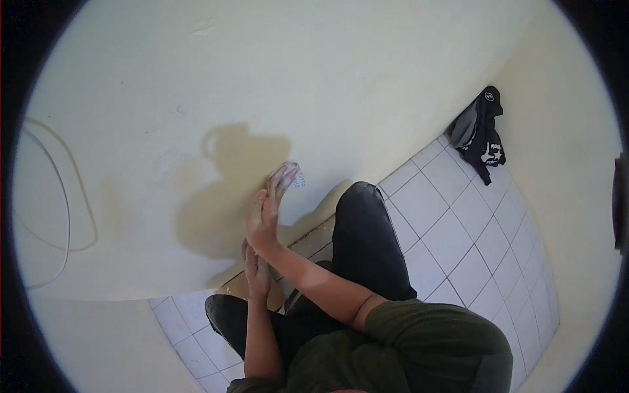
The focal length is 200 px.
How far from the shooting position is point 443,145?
3.754ft

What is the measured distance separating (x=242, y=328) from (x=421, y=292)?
0.93m

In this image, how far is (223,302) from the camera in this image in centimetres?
52.5

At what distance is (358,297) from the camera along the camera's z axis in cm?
36.0

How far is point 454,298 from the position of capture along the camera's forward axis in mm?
896

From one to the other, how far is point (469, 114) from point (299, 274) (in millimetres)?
1343

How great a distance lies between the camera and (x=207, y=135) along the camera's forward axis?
201 millimetres

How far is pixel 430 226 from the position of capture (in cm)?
102.7

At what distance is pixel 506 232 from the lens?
0.95 metres

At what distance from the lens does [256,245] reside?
353mm

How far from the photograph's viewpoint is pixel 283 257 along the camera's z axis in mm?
365

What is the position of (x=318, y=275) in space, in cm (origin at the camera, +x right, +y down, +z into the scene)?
(-0.3, 14.0, 37.1)

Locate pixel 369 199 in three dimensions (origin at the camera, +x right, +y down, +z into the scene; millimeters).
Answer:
(137, -9, 542)

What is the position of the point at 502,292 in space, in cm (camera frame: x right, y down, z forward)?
(124.0, 61.0, 82.7)

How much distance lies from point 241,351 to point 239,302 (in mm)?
152
